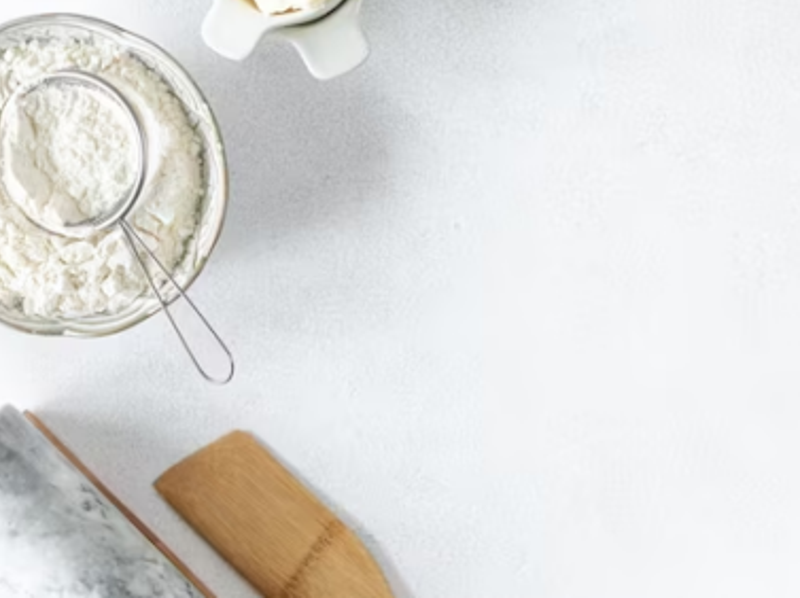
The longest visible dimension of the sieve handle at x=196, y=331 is 0.1 m.
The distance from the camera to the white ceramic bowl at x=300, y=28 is 1.2 m.
